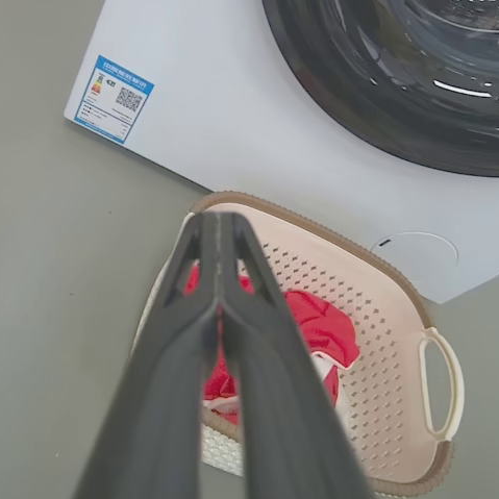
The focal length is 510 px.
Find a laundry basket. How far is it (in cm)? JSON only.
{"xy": [323, 267], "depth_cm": 60.1}
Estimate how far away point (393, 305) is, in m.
0.591
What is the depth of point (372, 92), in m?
0.527
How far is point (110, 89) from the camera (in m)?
0.634
